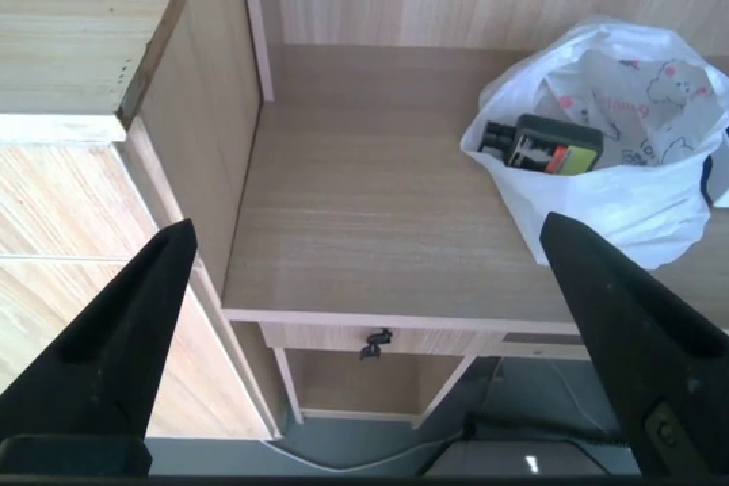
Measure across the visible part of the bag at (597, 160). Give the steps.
Real size: about 27.9 cm
Edge pixels: (513, 216), (724, 76)
Apparent size = sqrt((724 - 513)^2 + (216 - 76)^2) = 253 px
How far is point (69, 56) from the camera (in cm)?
26.3
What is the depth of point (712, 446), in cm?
7.2
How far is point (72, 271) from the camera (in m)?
0.37
